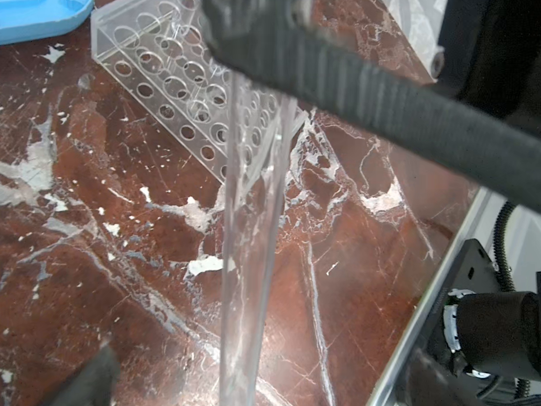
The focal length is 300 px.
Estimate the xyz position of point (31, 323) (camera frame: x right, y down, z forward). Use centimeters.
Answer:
(-11.9, 5.6, 14.7)

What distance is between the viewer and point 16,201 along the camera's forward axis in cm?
15.6

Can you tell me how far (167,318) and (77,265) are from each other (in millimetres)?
57

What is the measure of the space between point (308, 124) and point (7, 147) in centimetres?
21.9

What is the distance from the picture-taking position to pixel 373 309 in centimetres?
26.0

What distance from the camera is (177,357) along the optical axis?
176 millimetres

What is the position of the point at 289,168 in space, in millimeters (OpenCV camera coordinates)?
(15, -27, 255)

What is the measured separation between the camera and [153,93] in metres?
0.210

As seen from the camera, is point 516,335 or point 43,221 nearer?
point 43,221

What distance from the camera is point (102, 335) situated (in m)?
0.161

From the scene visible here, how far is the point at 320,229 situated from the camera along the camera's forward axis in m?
0.255

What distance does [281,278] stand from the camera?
22.4 centimetres

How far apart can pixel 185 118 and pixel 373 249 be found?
19.3cm

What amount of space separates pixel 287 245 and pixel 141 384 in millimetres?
126

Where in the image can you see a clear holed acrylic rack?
(165,69)

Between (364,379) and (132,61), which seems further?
(364,379)

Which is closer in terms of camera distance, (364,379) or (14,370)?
(14,370)

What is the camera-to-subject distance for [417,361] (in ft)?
0.305
